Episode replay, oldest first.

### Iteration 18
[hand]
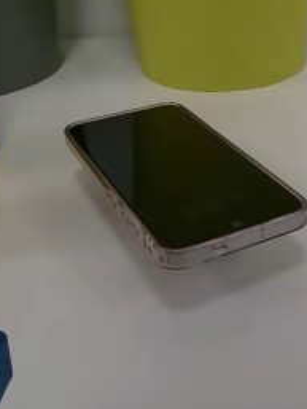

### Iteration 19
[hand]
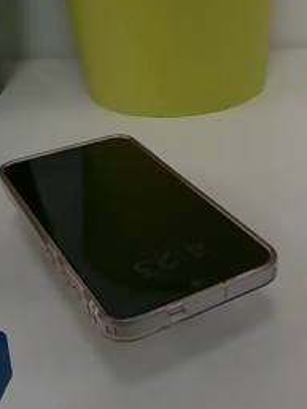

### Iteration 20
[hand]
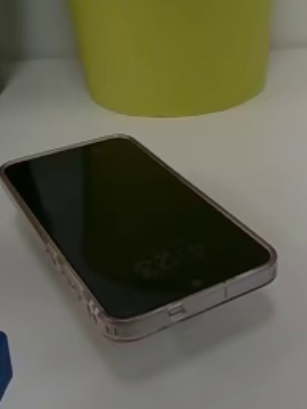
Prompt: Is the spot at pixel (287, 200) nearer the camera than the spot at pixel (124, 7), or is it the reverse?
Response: The spot at pixel (287, 200) is closest.

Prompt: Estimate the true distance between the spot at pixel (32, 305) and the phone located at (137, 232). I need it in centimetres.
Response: I get 6.8 cm.

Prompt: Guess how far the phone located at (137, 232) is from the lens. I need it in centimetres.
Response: It's roughly 28.6 cm from the lens.

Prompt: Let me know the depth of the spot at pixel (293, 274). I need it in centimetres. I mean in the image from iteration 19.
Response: Roughly 31.3 cm from the viewpoint.

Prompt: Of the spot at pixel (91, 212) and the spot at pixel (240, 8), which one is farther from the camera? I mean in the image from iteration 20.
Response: It's the spot at pixel (240, 8).

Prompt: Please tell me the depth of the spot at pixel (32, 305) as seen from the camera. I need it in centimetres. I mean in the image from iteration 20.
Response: Roughly 31.4 cm from the viewpoint.

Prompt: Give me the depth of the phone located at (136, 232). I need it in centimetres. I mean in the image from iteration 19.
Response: Its depth is about 28.6 cm.

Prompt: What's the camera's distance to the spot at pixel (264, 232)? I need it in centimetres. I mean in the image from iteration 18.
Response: 28.4 cm or so.

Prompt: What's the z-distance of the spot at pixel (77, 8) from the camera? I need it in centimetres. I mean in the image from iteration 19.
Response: I'd say 49.0 cm.

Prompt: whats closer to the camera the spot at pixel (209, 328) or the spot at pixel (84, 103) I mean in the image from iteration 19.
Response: The spot at pixel (209, 328), by the look of it.

